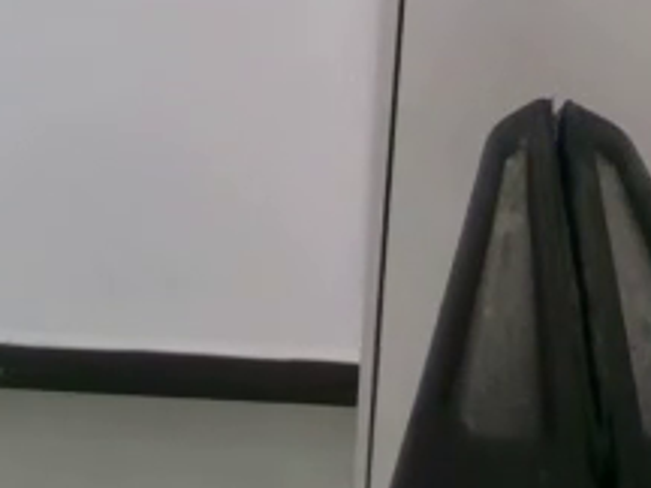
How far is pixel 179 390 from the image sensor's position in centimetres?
105.9

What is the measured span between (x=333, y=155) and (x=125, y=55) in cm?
18.6

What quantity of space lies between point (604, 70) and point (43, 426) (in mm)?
760

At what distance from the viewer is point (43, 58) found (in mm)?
813

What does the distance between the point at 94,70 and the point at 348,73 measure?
202mm

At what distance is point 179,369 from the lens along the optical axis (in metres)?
1.038

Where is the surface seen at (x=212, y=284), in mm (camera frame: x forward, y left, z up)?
(972, 104, -37)

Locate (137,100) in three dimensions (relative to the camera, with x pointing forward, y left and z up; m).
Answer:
(0.832, 0.150, 0.118)

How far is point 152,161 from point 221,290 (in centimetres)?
16.3

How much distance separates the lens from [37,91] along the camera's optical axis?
83.6cm

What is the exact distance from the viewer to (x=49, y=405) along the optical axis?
1.064 metres

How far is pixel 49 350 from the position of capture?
40.98 inches

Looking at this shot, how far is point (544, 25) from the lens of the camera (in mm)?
454

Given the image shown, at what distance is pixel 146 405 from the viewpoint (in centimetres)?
106.0

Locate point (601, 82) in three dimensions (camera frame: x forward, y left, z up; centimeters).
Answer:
(47.4, -13.7, 8.0)

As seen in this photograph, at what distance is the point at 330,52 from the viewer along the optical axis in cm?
78.2
